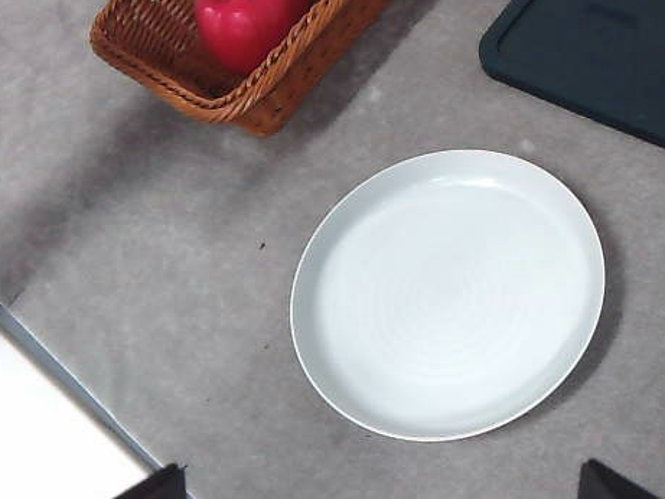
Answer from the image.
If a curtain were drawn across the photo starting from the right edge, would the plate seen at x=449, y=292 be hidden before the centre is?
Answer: Yes.
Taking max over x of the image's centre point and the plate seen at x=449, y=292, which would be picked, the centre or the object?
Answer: The object.
